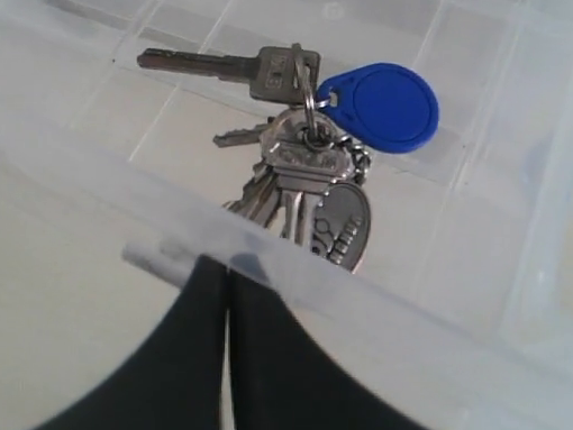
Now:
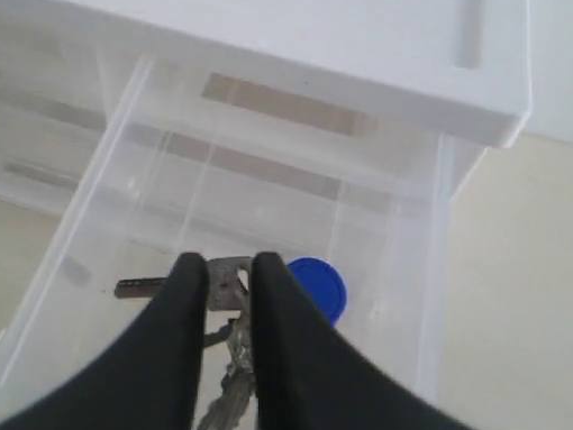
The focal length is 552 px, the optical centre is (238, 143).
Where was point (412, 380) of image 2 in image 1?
[495, 250]
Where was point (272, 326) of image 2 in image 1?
on the gripper
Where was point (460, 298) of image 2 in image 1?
[552, 170]
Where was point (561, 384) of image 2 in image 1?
out of view
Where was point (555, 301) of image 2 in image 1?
out of view
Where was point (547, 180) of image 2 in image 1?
out of view
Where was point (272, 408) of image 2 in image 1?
on the gripper
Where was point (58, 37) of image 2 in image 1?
out of view
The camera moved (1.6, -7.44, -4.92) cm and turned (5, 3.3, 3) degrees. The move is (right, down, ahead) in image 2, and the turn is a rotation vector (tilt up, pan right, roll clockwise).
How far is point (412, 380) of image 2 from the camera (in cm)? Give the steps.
In image 1: (495, 250)
Lens distortion: small
With the camera's turn undone = (495, 250) rotated by (-5, -3.3, -3) degrees = (468, 285)
Shift in y = 285 - 380 = -95 px
Pixels from centre = 285 - 143 = 142 px
Depth = (focal length * move down - pixels from centre * move ahead) / shift = (552 * (-7.44) - 142 * (-4.92)) / (-95) = (-4106.88 - (-698.64)) / (-95) = -3408.24 / (-95) = 35.9 cm
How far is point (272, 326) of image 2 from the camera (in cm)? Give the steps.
In image 1: it moves with the camera, so can't triangulate
Depth ~ 8.9 cm
